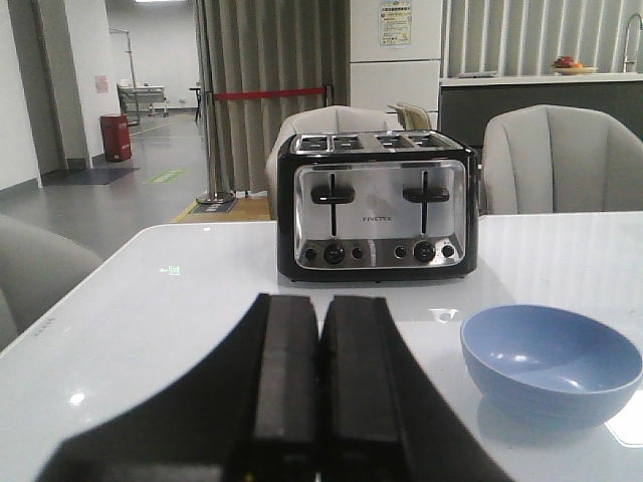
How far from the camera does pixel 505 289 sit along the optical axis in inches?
24.87

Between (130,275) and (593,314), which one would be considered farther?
(130,275)

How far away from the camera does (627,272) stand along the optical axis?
0.68 m

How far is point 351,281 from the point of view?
25.66 inches

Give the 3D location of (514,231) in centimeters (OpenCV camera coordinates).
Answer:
(33.3, 2.2, 85.6)

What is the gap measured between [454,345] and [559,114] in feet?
3.74

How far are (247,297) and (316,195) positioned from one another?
0.16 metres

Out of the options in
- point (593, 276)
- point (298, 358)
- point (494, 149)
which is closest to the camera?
point (298, 358)

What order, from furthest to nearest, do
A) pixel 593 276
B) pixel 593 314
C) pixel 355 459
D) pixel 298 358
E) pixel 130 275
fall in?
pixel 130 275 → pixel 593 276 → pixel 593 314 → pixel 298 358 → pixel 355 459

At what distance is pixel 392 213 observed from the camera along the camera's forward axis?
2.050 feet

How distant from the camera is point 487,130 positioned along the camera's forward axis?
1.41m

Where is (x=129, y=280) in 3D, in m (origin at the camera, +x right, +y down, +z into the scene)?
(-0.269, 0.086, 0.689)

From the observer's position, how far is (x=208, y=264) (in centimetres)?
74.1

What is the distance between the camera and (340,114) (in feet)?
5.27

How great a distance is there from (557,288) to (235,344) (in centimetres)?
62.8

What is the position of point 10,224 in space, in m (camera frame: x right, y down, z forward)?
(-0.439, 0.008, 0.700)

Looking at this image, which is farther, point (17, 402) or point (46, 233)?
point (46, 233)

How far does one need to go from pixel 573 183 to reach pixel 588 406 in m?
1.21

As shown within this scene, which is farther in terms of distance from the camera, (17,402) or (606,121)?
(606,121)

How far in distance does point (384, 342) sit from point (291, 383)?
0.069ft

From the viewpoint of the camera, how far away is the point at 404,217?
62.6 centimetres

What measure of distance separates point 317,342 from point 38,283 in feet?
2.38

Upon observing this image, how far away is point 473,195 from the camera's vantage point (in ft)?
2.05
